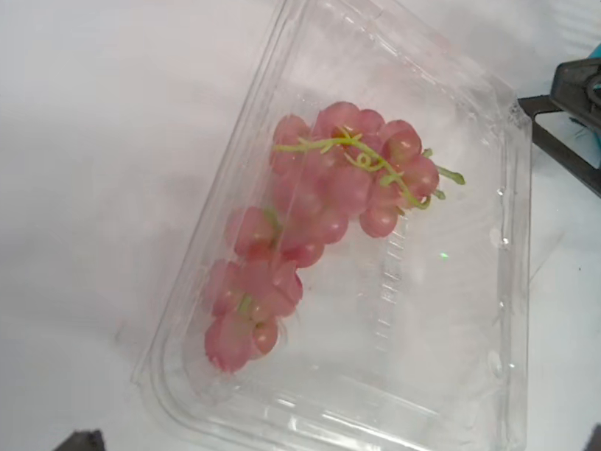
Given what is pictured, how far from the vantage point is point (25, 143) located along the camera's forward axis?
0.19 metres

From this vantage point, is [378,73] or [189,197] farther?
[378,73]

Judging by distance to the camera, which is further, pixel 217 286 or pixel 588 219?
pixel 588 219

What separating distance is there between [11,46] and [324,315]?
0.523ft

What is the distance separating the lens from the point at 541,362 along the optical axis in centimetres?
29.0

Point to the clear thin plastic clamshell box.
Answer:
(356, 399)

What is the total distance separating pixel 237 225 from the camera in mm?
217

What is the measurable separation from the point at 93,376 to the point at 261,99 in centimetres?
13.3

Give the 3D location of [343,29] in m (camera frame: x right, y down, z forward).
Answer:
(0.027, -0.111, 0.288)

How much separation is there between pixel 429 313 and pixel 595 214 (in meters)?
0.21

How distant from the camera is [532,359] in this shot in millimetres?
288

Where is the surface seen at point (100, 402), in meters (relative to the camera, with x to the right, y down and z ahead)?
(-0.064, 0.053, 0.176)

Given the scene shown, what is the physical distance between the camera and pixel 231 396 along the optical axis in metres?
0.20

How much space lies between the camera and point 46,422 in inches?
6.59

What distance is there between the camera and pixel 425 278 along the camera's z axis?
0.26 meters

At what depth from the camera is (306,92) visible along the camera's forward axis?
258 mm

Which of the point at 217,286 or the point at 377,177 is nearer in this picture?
the point at 217,286

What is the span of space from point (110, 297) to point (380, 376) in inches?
4.75
